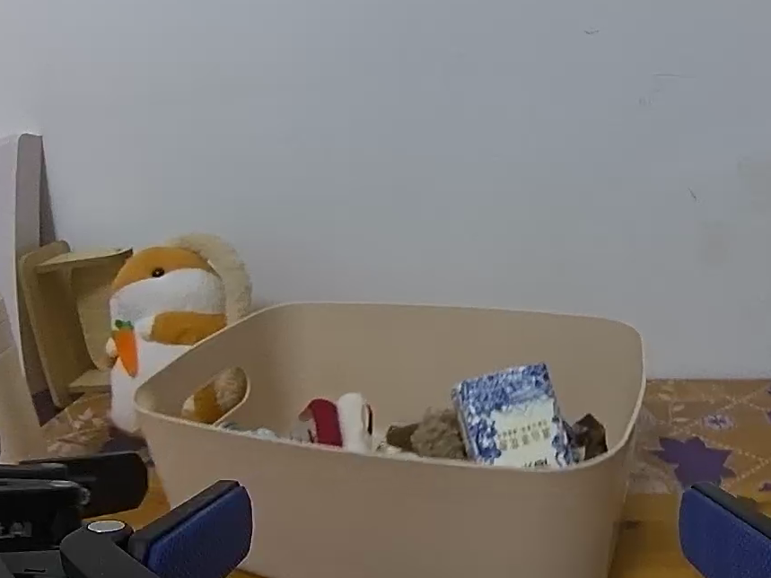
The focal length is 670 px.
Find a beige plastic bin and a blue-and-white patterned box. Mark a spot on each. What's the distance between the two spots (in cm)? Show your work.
Beige plastic bin: at (425, 529), depth: about 31.5 cm
Blue-and-white patterned box: at (512, 428), depth: about 32.5 cm
Difference across the image: about 6.5 cm
Depth difference = 32.5 - 31.5 = 1.0 cm
Total distance = sqrt(difference across the image^2 + depth difference^2) = sqrt(6.5^2 + 1.0^2) = 6.6 cm
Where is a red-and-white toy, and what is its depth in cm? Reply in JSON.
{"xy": [336, 419], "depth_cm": 41.1}
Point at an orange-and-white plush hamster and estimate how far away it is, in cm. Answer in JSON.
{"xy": [165, 314], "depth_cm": 50.7}
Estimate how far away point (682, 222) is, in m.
0.591
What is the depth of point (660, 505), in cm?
45.0
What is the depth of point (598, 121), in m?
0.570
